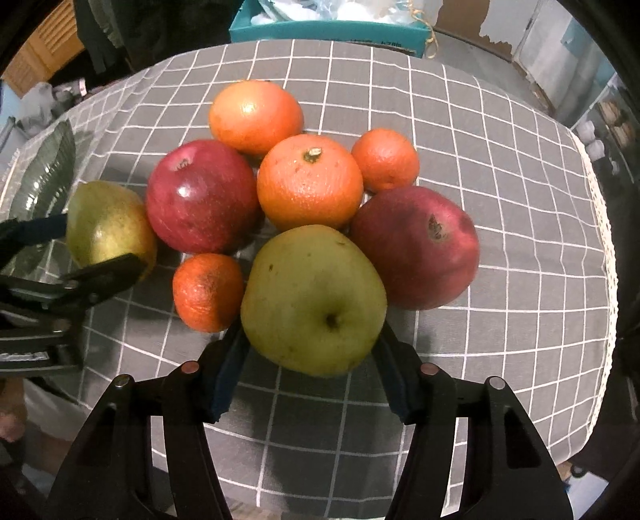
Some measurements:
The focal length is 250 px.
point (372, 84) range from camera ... 18.5 cm
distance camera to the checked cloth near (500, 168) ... 16.7 cm
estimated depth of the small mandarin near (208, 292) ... 11.3 cm
